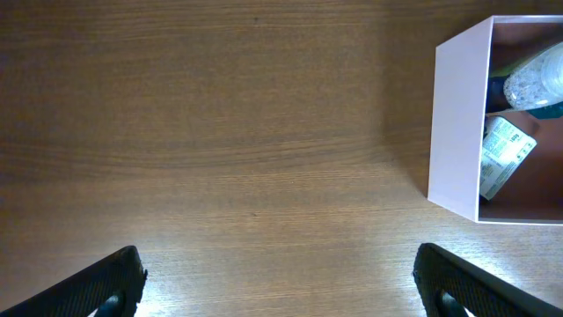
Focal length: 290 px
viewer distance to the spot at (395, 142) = 356 millimetres
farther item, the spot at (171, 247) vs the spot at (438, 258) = the spot at (171, 247)
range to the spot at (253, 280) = 375 millimetres
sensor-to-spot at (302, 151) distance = 360 millimetres
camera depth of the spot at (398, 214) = 364 millimetres
